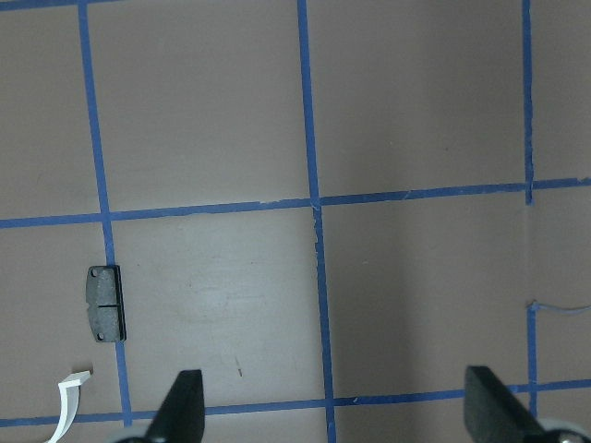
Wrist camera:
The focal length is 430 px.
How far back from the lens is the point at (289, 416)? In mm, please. 509
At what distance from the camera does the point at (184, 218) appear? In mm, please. 488
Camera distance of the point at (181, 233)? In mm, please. 490
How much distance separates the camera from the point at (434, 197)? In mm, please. 486
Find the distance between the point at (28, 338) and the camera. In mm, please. 501
